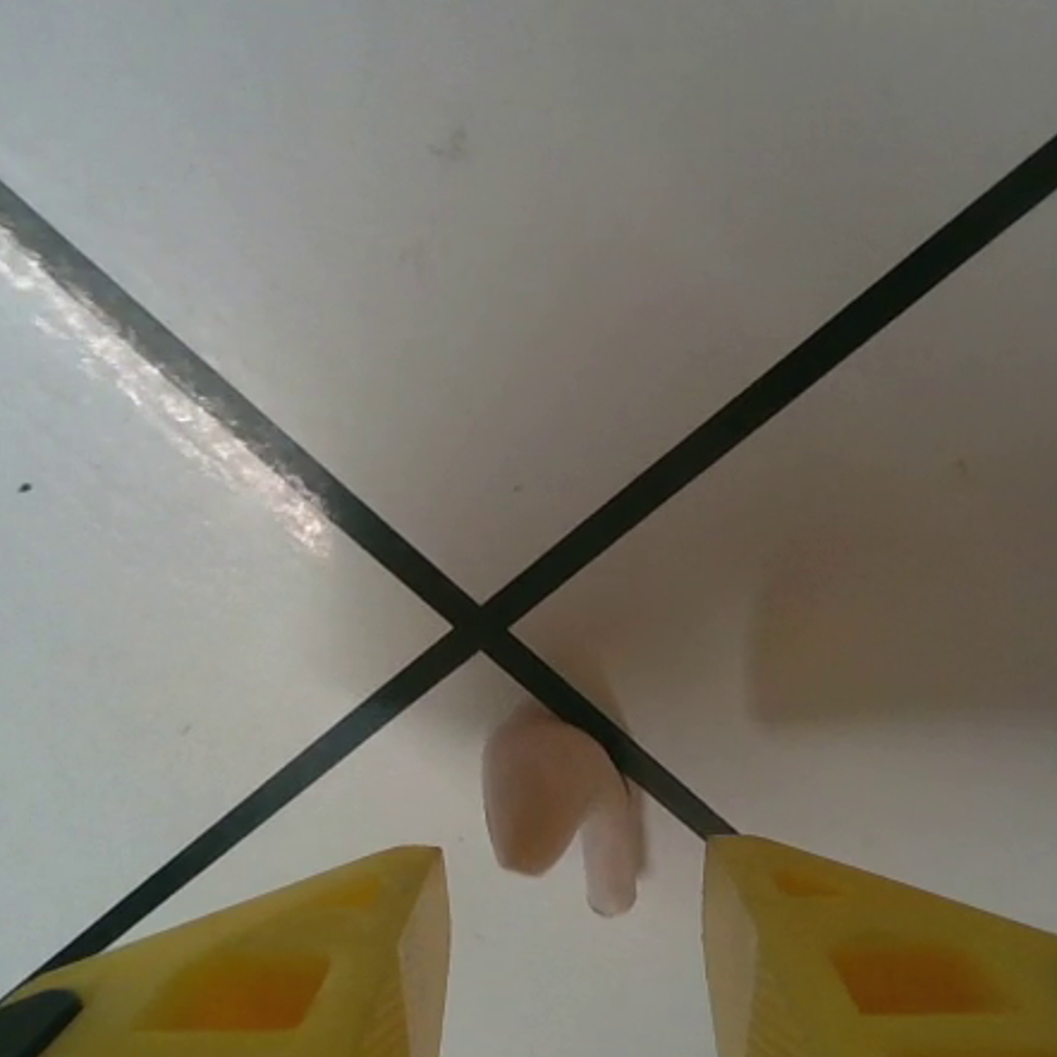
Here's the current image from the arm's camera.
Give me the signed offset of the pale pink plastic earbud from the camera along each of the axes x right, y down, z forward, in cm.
[0.0, 2.7, 10.2]
